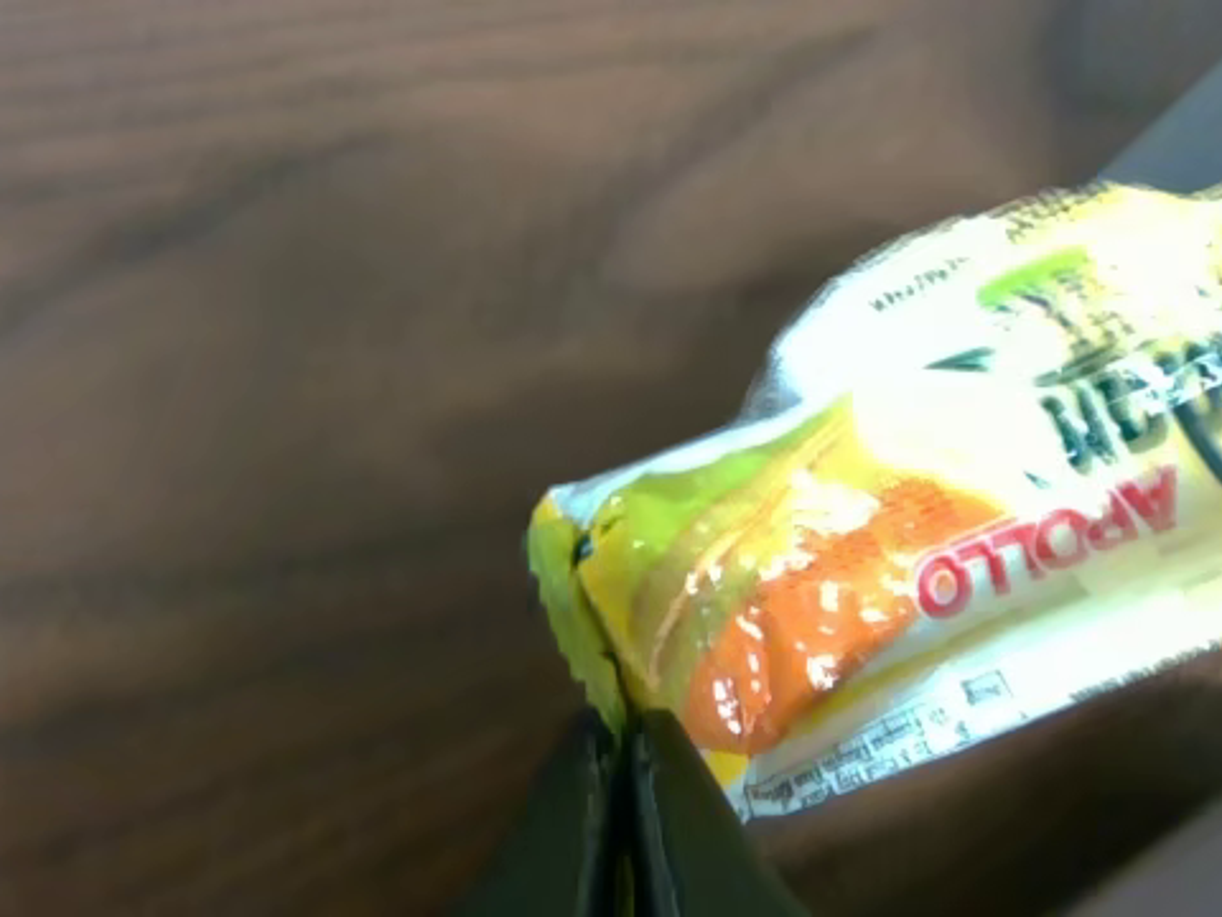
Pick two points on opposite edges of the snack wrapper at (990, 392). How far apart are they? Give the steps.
Actual size ≈ 5.8 cm
Edges: (927, 229), (1107, 689)
Apparent size = √((1107 − 927)² + (689 − 229)²) = 494 px
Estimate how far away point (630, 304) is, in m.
0.138
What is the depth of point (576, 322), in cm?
13.5
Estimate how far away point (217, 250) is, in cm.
12.9
